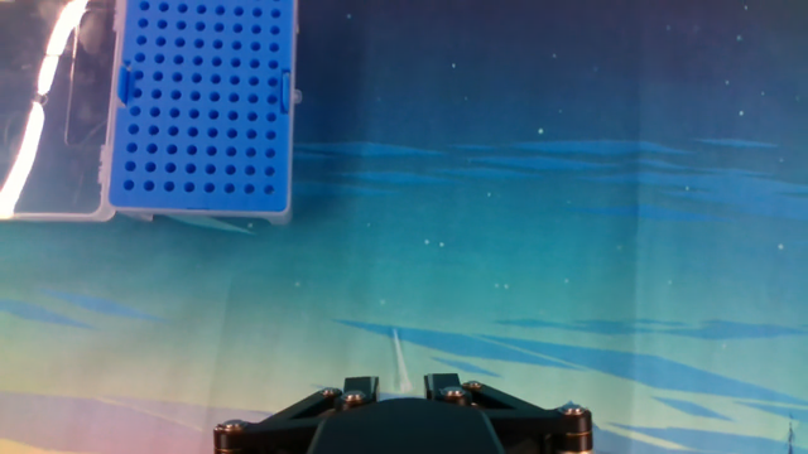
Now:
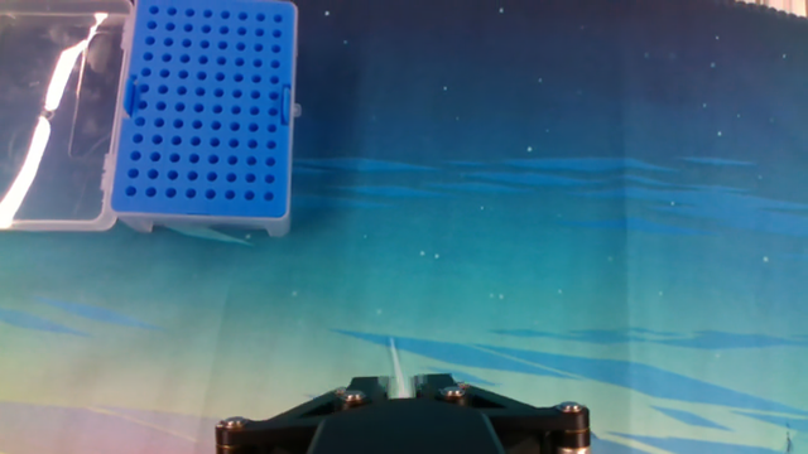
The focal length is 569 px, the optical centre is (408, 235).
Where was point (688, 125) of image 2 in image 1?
[708, 105]
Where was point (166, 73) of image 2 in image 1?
[160, 59]
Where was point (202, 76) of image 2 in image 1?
[198, 61]
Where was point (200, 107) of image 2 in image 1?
[196, 95]
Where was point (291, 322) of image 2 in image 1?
[294, 313]
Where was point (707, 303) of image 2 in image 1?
[717, 292]
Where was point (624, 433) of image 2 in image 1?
[625, 424]
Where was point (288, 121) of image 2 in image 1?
[288, 109]
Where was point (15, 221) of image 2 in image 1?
[15, 213]
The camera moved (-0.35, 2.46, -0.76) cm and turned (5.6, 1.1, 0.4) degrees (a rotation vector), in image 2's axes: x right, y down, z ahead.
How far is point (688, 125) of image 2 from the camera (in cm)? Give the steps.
Match in image 1: (708, 105)
Lens distortion: small
With the camera's turn undone = (708, 105) rotated by (-5.6, -1.1, -0.4) degrees = (688, 161)
Shift in y = 161 - 125 = 36 px
Pixels from centre = 161 - 235 = -74 px
Depth = (focal length * move down - pixels from centre * move ahead) / shift = (569 * 2.46 - (-74) * (-0.76)) / 36 = (1399.74 - 56.24) / 36 = 1343.5 / 36 = 37.3 cm
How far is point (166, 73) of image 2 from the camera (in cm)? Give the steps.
Match in image 1: (160, 59)
Lens distortion: small
With the camera's turn undone = (160, 59) rotated by (-5.6, -1.1, -0.4) degrees = (152, 119)
Shift in y = 119 - 73 = 46 px
Pixels from centre = 119 - 235 = -116 px
Depth = (focal length * move down - pixels from centre * move ahead) / shift = (569 * 2.46 - (-116) * (-0.76)) / 46 = (1399.74 - 88.16) / 46 = 1311.58 / 46 = 28.5 cm
